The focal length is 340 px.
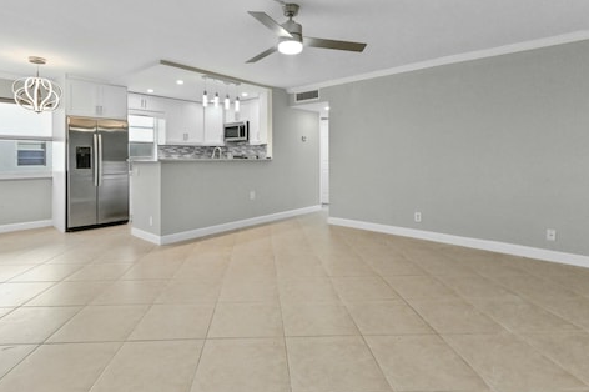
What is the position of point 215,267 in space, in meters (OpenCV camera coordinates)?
(-0.85, 0.74, 3.55)

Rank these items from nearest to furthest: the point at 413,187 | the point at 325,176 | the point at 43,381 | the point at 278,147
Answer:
the point at 43,381
the point at 413,187
the point at 278,147
the point at 325,176

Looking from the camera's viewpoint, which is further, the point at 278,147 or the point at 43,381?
the point at 278,147

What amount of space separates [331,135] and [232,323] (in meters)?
3.96

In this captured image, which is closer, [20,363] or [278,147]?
[20,363]

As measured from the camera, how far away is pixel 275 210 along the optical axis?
20.3 feet

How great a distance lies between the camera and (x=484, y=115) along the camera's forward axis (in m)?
4.22

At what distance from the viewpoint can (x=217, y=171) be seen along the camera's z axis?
511cm

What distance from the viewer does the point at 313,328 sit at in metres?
2.36

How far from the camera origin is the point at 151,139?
6450 mm

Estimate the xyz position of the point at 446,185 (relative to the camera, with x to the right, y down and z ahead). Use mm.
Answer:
(1997, -160, 4600)

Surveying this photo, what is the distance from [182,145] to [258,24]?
4.04m

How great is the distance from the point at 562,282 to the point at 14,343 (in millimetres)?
4351

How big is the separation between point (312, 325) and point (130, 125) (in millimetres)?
5492

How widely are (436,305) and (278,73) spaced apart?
12.4 feet

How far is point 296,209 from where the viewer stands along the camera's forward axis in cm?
665

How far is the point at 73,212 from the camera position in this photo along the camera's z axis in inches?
202

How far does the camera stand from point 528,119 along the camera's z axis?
393cm

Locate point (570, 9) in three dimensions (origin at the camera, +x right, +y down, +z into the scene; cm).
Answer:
(242, -165, 301)

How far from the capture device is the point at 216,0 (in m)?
2.62

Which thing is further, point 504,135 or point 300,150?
point 300,150

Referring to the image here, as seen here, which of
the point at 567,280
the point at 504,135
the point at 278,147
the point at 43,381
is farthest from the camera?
the point at 278,147

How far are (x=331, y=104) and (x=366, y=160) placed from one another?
116 centimetres
